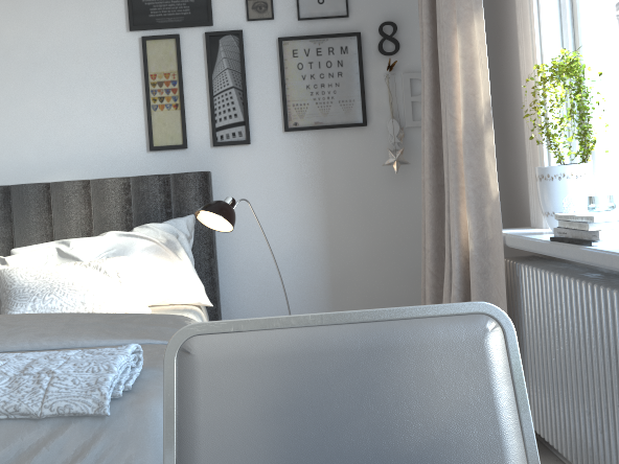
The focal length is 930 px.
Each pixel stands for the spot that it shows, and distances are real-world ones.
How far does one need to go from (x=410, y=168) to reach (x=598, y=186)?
1.63 meters

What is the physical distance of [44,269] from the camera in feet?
11.1

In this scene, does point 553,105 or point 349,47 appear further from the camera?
point 349,47

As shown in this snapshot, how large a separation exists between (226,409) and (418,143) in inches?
123

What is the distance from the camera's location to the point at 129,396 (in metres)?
1.99

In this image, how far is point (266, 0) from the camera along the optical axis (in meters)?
4.04

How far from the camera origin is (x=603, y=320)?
2.35 m

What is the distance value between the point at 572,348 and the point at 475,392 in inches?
63.1

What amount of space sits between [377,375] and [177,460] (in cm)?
25

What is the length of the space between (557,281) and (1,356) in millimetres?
1530

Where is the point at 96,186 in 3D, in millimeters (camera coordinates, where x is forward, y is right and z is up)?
(3875, -896, 192)

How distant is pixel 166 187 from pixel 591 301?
2015 mm

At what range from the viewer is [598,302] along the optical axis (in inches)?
93.8

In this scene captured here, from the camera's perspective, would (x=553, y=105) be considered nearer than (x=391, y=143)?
Yes

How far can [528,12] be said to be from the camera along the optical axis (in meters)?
3.14

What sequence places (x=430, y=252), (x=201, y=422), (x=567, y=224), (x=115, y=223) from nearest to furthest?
(x=201, y=422) → (x=567, y=224) → (x=430, y=252) → (x=115, y=223)

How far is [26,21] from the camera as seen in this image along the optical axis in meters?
3.99

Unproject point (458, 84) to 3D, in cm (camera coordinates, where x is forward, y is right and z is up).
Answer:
(322, 52, 51)

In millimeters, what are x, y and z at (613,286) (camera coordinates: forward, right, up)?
(2301, 744, -134)

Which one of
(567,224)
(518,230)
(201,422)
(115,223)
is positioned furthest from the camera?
(115,223)

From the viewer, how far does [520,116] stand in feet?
11.2

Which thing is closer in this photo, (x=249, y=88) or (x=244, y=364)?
(x=244, y=364)

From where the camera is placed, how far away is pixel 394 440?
3.57 feet
